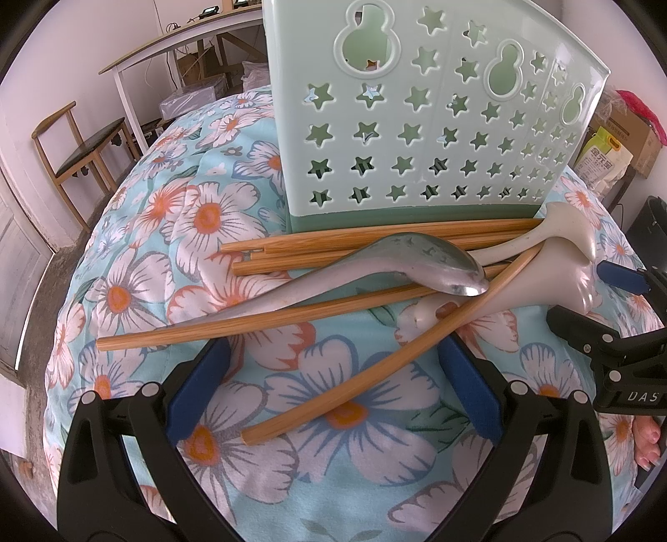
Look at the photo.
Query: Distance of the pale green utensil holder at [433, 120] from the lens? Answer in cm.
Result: The camera is 8.8 cm from the pale green utensil holder at [433, 120].
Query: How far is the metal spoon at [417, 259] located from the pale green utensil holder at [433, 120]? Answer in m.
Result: About 0.058 m apart.
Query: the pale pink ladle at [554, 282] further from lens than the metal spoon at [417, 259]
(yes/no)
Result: Yes
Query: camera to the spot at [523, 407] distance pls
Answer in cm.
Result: About 5.0 cm.
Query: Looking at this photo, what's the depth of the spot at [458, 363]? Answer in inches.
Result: The spot at [458, 363] sits about 3.3 in away.
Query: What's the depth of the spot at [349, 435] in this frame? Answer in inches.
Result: Maybe 3.0 in.
